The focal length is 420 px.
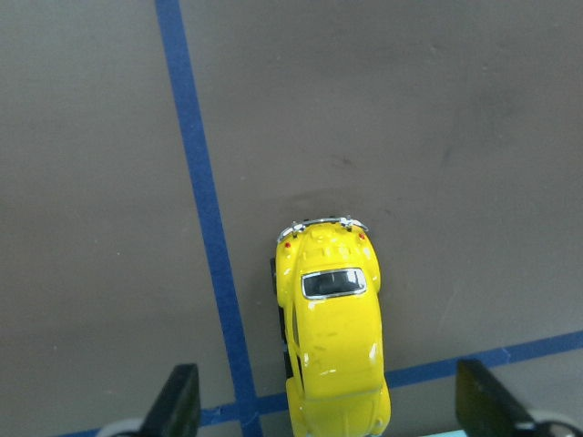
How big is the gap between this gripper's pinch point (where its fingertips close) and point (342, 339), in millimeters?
17

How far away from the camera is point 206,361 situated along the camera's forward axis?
0.683 ft

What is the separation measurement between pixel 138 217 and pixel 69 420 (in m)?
0.109

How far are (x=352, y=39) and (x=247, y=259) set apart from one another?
0.366 ft

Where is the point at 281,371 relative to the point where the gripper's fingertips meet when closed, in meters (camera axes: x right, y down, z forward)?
(-0.019, 0.019, 0.053)

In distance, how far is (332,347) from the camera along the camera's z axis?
17.1 cm

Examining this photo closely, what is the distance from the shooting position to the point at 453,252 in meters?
0.209

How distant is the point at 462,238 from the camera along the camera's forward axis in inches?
8.20

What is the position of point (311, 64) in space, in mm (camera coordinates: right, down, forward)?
(7, -68, 189)

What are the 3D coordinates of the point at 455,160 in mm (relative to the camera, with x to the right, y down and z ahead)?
(76, -26, 201)

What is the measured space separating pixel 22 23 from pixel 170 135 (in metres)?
0.075

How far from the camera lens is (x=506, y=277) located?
21.4 centimetres

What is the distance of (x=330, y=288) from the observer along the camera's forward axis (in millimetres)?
172

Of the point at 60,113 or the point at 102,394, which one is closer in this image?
the point at 60,113

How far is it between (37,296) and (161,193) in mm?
76

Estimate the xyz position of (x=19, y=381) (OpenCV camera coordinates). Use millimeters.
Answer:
(-134, 80, 202)

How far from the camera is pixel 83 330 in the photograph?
0.200 meters

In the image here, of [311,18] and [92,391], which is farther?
[92,391]

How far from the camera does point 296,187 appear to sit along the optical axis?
19.8 centimetres

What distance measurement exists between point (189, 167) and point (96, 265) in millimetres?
63

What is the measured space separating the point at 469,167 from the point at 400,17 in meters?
0.077

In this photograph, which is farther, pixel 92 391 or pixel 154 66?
pixel 92 391

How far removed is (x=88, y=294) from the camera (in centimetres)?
19.8

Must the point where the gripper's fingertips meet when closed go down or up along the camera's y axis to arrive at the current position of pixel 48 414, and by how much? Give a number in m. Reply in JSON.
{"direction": "down", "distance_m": 0.038}

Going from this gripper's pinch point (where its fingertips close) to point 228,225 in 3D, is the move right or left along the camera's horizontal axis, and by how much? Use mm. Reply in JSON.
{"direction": "left", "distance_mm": 43}
